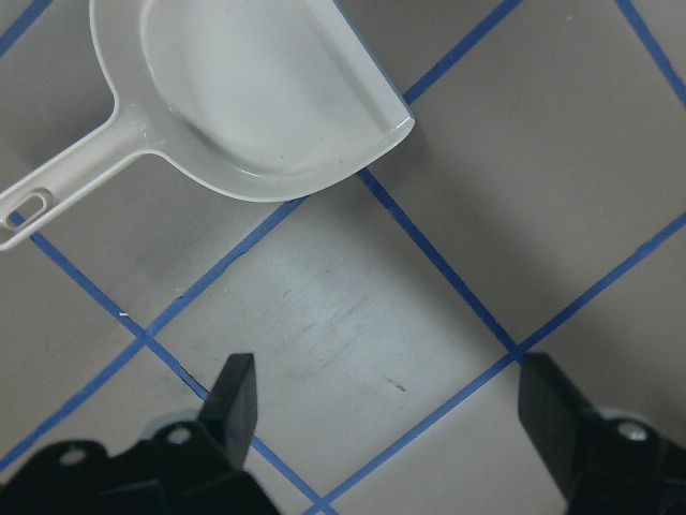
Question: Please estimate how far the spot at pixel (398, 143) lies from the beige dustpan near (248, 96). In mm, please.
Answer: 124

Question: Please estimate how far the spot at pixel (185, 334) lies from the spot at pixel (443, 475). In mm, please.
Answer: 270

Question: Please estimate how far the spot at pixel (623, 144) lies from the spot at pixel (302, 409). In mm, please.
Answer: 362

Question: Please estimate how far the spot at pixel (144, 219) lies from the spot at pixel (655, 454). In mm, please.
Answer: 405

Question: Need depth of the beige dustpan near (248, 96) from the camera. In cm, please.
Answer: 39.0

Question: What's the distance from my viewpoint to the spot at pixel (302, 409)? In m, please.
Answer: 0.448

